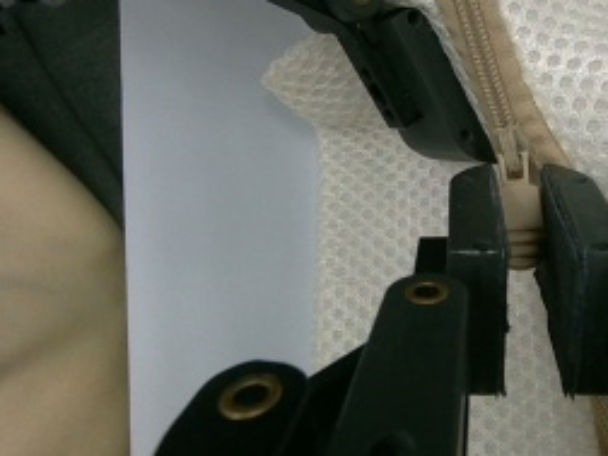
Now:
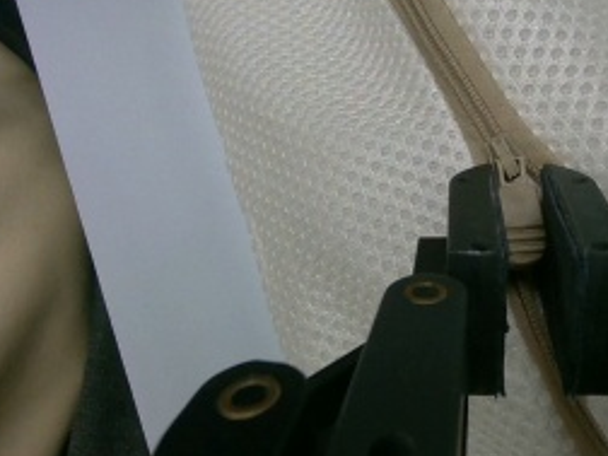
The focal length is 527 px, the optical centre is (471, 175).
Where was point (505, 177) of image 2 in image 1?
moved
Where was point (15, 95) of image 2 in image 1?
[96, 288]
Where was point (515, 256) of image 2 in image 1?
moved
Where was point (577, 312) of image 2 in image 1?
on the gripper
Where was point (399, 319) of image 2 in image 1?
on the gripper
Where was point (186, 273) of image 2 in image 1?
out of view
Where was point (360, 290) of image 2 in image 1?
out of view
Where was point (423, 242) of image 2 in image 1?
on the gripper
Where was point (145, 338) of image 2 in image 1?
out of view
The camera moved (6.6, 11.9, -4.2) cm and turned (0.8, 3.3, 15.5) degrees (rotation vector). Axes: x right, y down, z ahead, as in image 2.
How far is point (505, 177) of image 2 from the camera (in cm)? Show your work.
In image 1: it moved, so can't triangulate
Depth ≈ 9.8 cm
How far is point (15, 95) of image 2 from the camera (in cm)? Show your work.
In image 1: (96, 288)
Lens distortion: small
Without the rotation = (96, 288) rotated by (-0.8, -3.3, -15.5) degrees = (95, 406)
Parallax in y = 406 - 95 = 311 px
Pixels from centre = 406 - 175 = 231 px
Depth = (focal length × move down - pixels from centre × move ahead) / parallax = (527 × 11.9 - 231 × (-4.2)) / 311 = (6271.3 - (-970.2)) / 311 = 7241.5 / 311 = 23.3 cm
